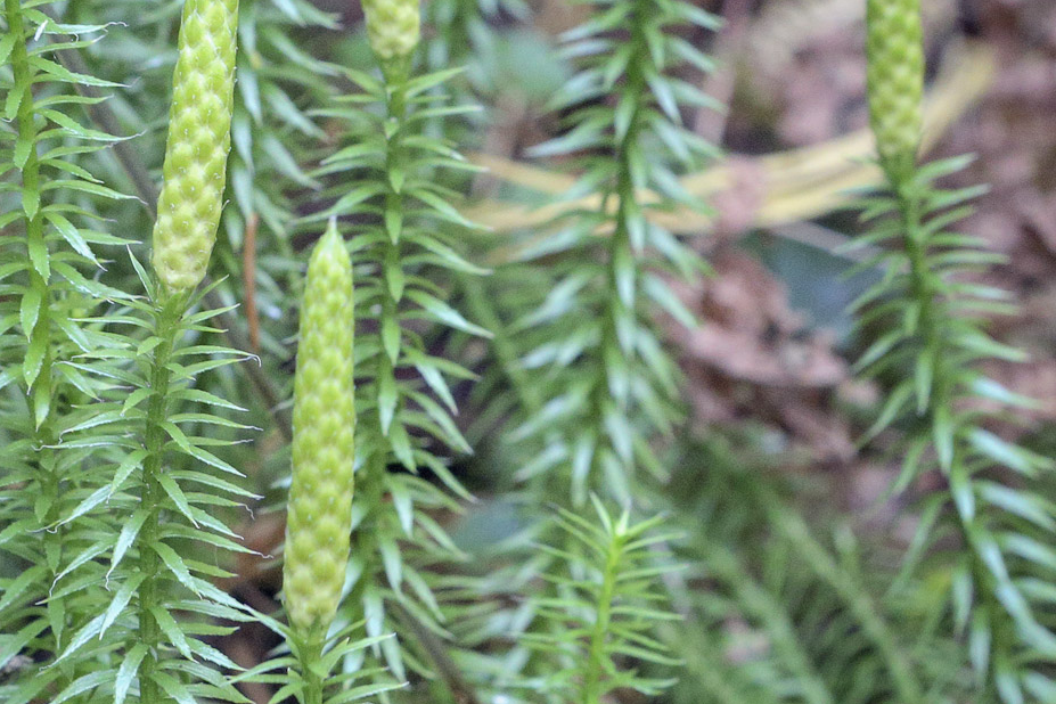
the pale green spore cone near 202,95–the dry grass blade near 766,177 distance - 0.120 meters
